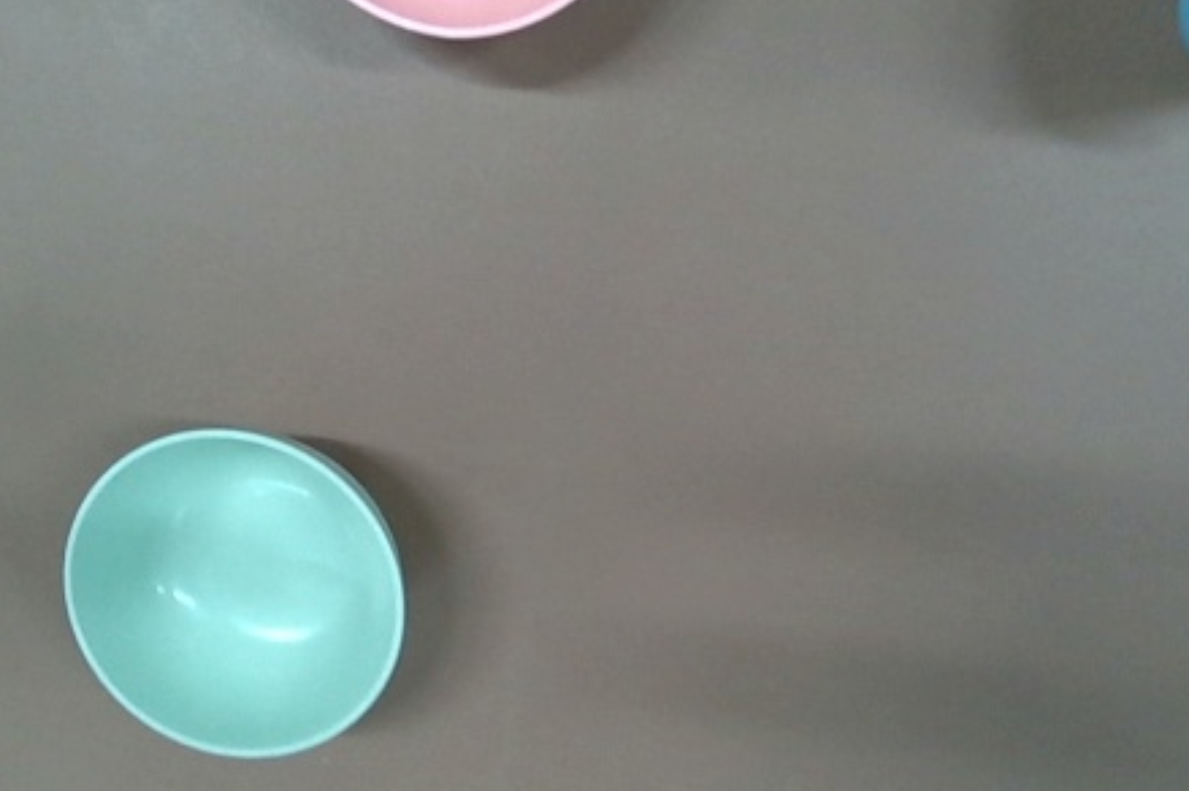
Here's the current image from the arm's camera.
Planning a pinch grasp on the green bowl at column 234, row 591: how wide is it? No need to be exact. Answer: About 13 centimeters.
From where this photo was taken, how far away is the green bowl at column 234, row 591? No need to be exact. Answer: Roughly 46 centimeters.
